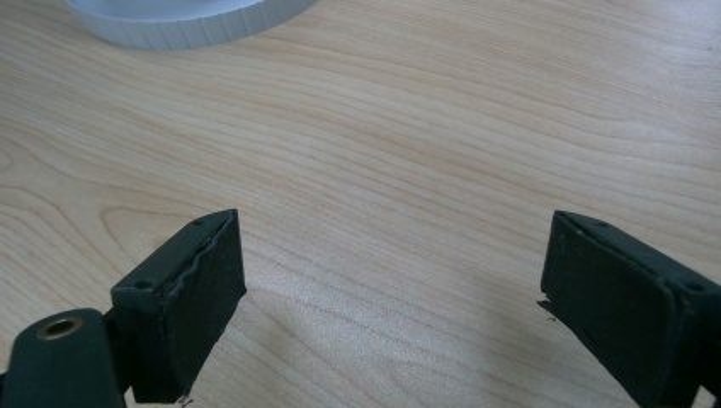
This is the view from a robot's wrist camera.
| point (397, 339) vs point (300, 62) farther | Point (300, 62) |
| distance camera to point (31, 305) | 119 millimetres |
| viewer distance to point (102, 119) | 163 millimetres |
